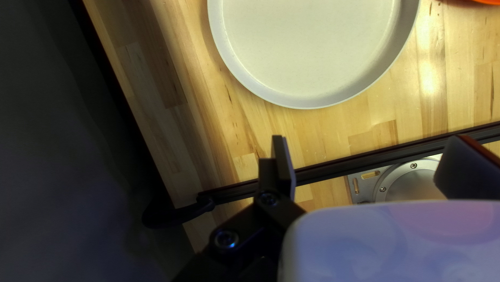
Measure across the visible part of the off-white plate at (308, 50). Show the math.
Real size: about 22.3 cm
Edge pixels: (220, 54), (398, 54)
Size in pixels = 398 - 220 = 178 px
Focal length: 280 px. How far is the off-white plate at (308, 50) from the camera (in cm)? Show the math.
Depth = focal length * real size / size in pixels = 280 * 22.3 / 178 = 35.1 cm
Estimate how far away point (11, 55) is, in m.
0.351
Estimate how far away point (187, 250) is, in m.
0.507
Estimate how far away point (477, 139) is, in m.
0.393
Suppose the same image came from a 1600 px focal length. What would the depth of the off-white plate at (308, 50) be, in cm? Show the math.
Depth = focal length * real size / size in pixels = 1600 * 22.3 / 178 = 200.4 cm
